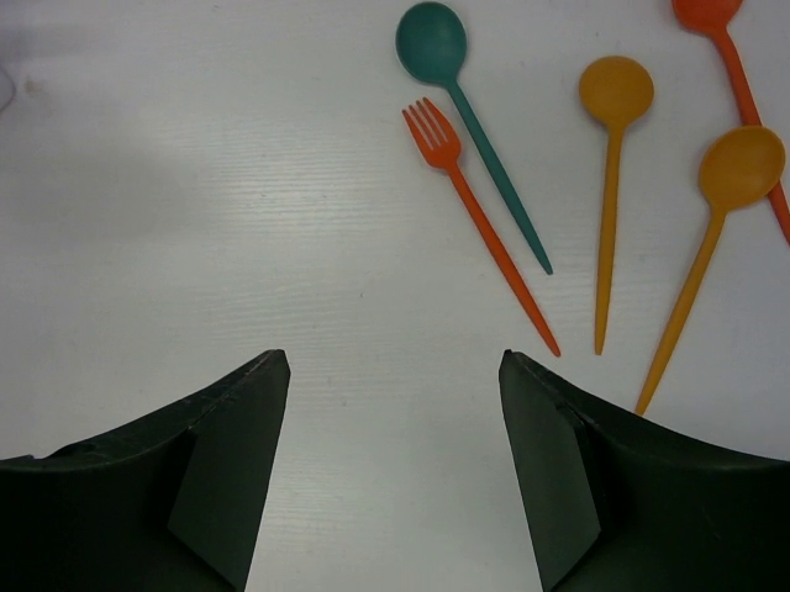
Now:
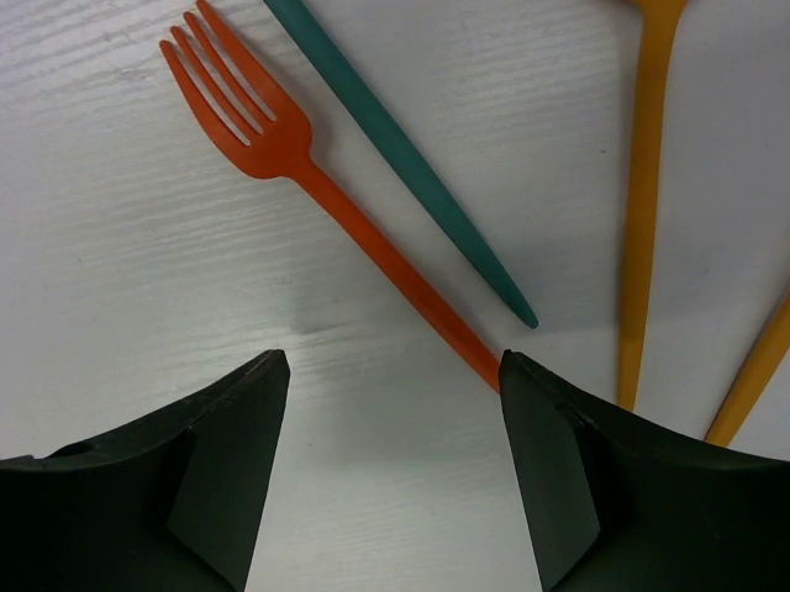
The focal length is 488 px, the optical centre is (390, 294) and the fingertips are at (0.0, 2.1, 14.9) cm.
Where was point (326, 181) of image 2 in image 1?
[460, 176]
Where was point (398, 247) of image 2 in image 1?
[489, 220]
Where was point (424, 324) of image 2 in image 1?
[495, 267]
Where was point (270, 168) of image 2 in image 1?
[439, 162]
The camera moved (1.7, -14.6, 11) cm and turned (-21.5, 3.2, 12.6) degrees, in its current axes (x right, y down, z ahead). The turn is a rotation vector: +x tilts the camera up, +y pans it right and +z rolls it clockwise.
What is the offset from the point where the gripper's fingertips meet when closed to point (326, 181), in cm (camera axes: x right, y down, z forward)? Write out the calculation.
Same point in image 1: (460, 176)
Lens distortion: small
Corrected for the turn = (460, 176) rotated by (21.5, -3.2, -12.6) degrees = (388, -59)
Parallax in y = -59 - 181 = -240 px
Pixels from centre = -59 - 294 = -353 px
Depth = (focal length × move down - pixels from centre × move ahead) / parallax = (488 × (-14.6) - (-353) × 11) / (-240) = (-7124.8 - (-3883)) / (-240) = -3241.8 / (-240) = 13.5 cm
Right of the camera = (x - centre x) × depth / focal length = (326 - 390) × 13.5 / 488 = -1.8 cm
Down from the camera = (y - centre y) × depth / focal length = (181 - 294) × 13.5 / 488 = -3.1 cm
Offset = (right, down, depth) - fingertips = (-1.8, -3.1, 13.5) - (0.0, 2.1, 14.9) = (-1.8, -5.2, -1.4) cm
Would the fingertips close on that exact spot? no
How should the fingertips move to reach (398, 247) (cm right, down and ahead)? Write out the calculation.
Same point in image 1: (489, 220)
Lens distortion: small
Corrected for the turn = (489, 220) rotated by (21.5, -3.2, -12.6) degrees = (430, -7)
Parallax in y = -7 - 247 = -254 px
Pixels from centre = -7 - 294 = -301 px
Depth = (focal length × move down - pixels from centre × move ahead) / parallax = (488 × (-14.6) - (-301) × 11) / (-254) = (-7124.8 - (-3311)) / (-254) = -3813.8 / (-254) = 15.0 cm
Right of the camera = (x - centre x) × depth / focal length = (398 - 390) × 15.0 / 488 = 0.2 cm
Down from the camera = (y - centre y) × depth / focal length = (247 - 294) × 15.0 / 488 = -1.4 cm
Offset = (right, down, depth) - fingertips = (0.2, -1.4, 15.0) - (0.0, 2.1, 14.9) = (0.2, -3.5, 0.1) cm
Would the fingertips close on that exact spot? no
